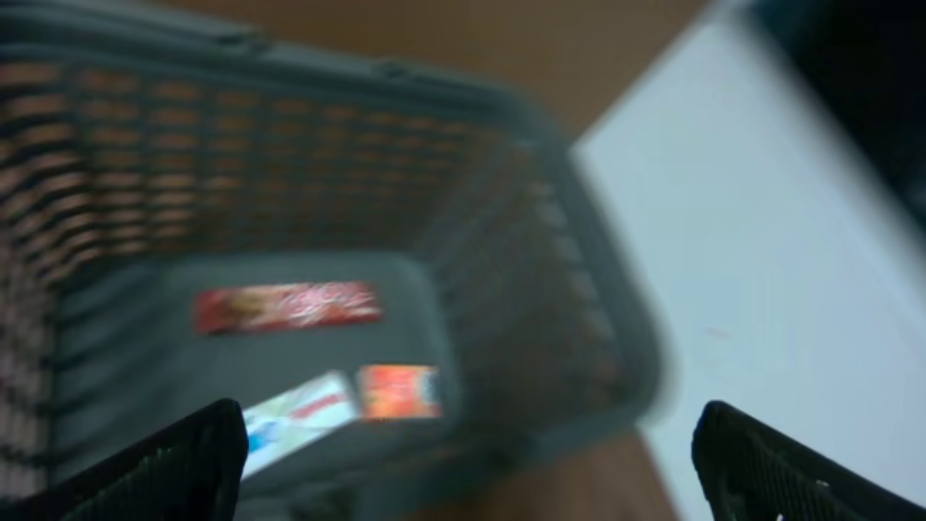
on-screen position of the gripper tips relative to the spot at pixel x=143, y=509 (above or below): Above.
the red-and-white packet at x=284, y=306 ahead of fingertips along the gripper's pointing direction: 12.8in.
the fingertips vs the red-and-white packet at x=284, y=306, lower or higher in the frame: Lower.
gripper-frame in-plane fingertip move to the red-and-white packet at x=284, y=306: Left: 7.1in, down: 6.7in.
